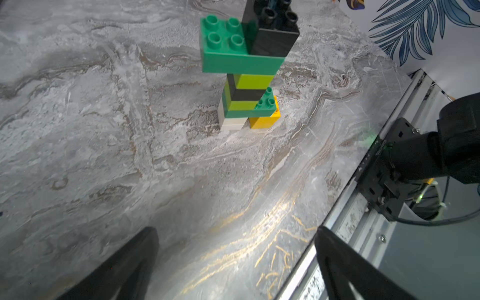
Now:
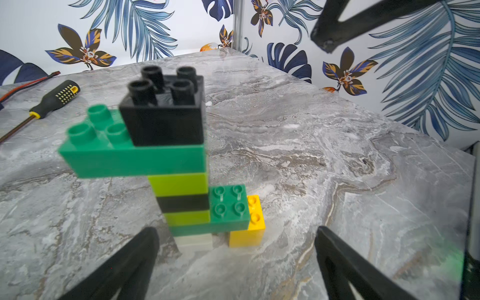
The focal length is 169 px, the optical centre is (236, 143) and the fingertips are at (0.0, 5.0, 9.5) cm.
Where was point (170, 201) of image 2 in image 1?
[241, 92]
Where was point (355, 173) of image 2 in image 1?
[335, 85]
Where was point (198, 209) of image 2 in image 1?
[252, 100]
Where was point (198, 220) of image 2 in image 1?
[248, 107]
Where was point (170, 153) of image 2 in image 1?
[263, 63]
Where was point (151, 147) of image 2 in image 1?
[256, 56]
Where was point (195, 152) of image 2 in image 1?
[278, 61]
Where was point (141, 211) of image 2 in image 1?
[183, 103]
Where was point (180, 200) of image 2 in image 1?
[246, 93]
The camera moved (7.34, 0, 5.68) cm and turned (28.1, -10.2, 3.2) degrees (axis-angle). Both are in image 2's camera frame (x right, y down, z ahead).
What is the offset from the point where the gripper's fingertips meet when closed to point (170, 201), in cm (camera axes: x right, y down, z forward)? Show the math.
Same point in image 1: (241, 92)
Lens distortion: small
Without the rotation = (241, 92) rotated by (-28.1, 10.2, -3.2) degrees = (271, 176)
Parallax in x = 271 - 170 = 101 px
Pixels from centre = 271 - 236 = 35 px
Depth = (focal length × move right - pixels from centre × move ahead) / parallax = (169 × 7.34 - 35 × 5.68) / 101 = (1240.46 - 198.8) / 101 = 1041.66 / 101 = 10.3 cm
Right of the camera ≈ -4.0 cm
Down from the camera ≈ 3.3 cm
From the fingertips = (right, down, depth) - fingertips = (-4.0, 3.3, 10.3) - (0.0, 5.0, 9.5) = (-4.0, -1.7, 0.8) cm
Would the fingertips close on that exact spot? maybe
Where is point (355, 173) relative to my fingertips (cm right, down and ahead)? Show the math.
Same point in image 1: (335, 85)
Lens distortion: small, but non-square pixels can throw off triangulation
Depth ≈ 24.4 cm
Right of the camera ≈ 17.2 cm
Down from the camera ≈ 4.1 cm
From the fingertips = (right, down, depth) - fingertips = (17.2, 4.1, 24.4) - (0.0, 5.0, 9.5) = (17.2, -0.9, 14.9) cm
Would the fingertips close on that exact spot? no
